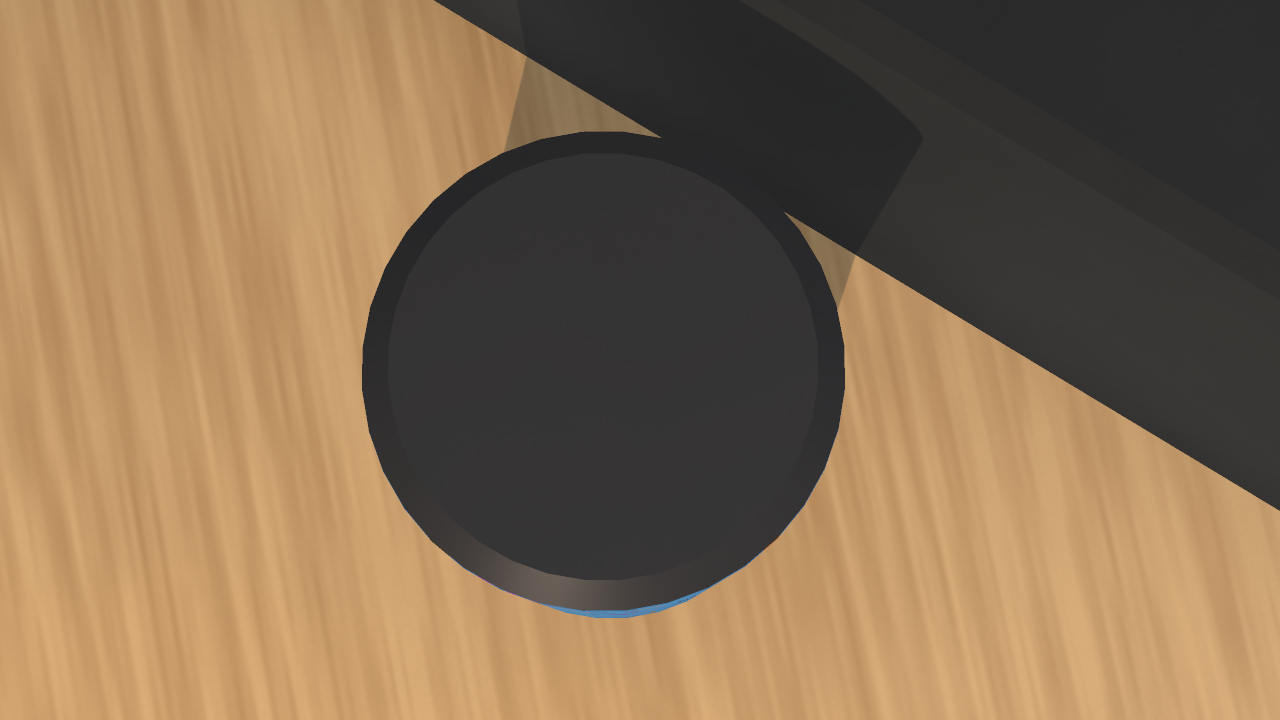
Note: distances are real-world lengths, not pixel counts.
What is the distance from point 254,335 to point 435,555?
5.5 cm

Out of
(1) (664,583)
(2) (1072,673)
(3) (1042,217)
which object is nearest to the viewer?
(1) (664,583)

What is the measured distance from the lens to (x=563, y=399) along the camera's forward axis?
0.29 metres

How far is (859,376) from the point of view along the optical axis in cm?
41.1

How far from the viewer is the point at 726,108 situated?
367mm

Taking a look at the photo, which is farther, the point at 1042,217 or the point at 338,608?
the point at 338,608

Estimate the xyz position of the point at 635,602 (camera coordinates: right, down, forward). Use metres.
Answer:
(-0.001, 0.032, 0.287)

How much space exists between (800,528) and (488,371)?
13.3cm

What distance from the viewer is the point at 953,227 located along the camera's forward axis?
354mm

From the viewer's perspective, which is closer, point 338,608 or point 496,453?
point 496,453

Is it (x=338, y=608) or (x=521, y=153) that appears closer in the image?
(x=521, y=153)

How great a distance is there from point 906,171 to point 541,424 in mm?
85

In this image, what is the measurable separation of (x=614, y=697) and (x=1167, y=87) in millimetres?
159

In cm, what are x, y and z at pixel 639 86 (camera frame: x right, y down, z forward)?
(0.0, -5.0, 38.9)

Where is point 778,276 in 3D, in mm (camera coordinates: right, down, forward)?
(19, -11, 290)

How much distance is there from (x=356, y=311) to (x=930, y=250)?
0.367 feet

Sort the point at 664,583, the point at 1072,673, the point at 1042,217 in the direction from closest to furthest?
the point at 664,583 → the point at 1042,217 → the point at 1072,673

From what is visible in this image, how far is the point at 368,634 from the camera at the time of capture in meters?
0.40

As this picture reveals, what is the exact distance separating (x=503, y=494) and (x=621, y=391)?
0.02m

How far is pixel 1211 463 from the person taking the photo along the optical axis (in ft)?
1.33

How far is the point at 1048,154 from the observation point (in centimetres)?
29.4

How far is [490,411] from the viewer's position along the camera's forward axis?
0.942 ft

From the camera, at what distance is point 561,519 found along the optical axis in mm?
285
